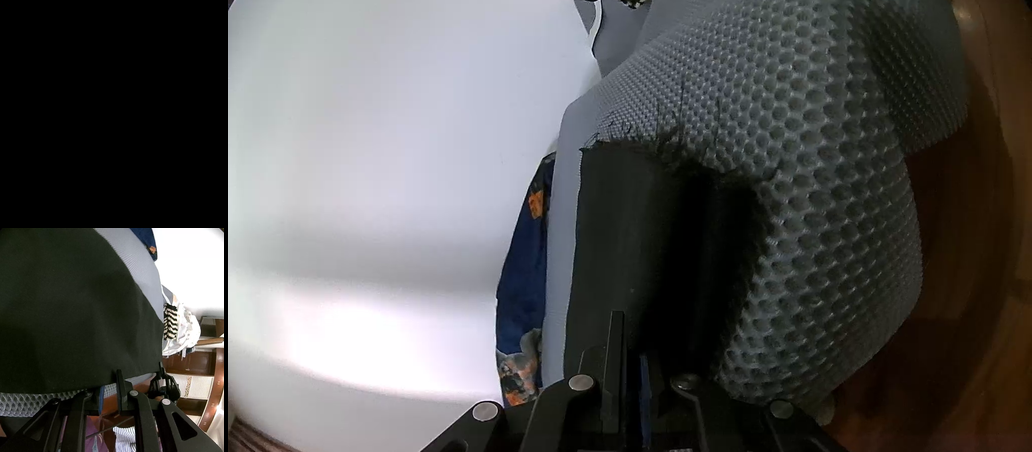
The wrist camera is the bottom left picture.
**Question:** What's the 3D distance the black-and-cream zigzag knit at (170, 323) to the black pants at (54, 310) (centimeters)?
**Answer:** 72.2 centimeters.

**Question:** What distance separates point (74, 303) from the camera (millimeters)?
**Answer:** 107 millimeters.

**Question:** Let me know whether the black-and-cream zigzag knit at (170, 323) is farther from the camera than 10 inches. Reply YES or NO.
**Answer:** YES.

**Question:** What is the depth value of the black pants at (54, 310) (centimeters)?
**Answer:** 9.0 centimeters.

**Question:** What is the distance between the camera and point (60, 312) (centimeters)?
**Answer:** 9.5 centimeters.

